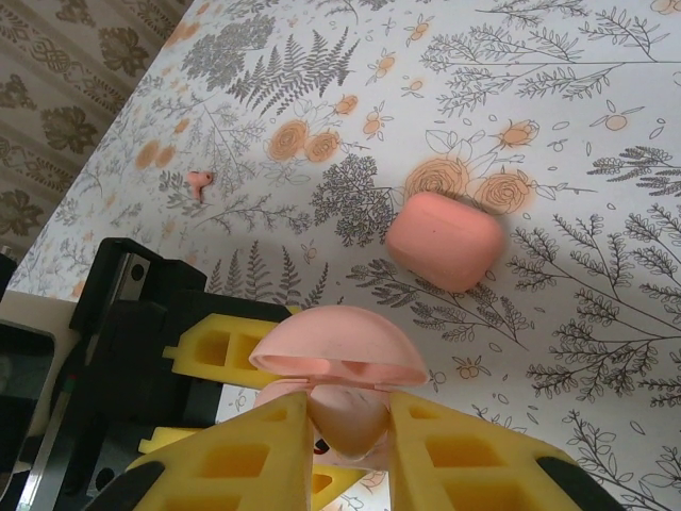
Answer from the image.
how much farther is the point at 335,161 compared to the point at 394,492
Answer in centimeters.
=> 23.1 centimeters.
How far does the point at 389,210 lie from the point of view of this shot, in centimeters?
=> 26.4 centimeters.
If I'm looking through this camera, how far away is the point at 551,449, in centimeters?
=> 6.5 centimeters.
What is the depth value of the point at 17,302, in centimeters?
=> 12.2 centimeters.
Which sits in front relative to the camera, the point at 21,361 or the point at 545,456?
=> The point at 545,456.
How far does the point at 551,449 sit from the point at 21,361, in centimeters?
=> 15.3 centimeters.
The point at 394,492 to the point at 335,161, how far, in centimeters?
=> 25.8 centimeters.
I'd like to know the distance between the point at 17,302 and the point at 545,456. Answer in centimeters.
=> 14.2 centimeters.
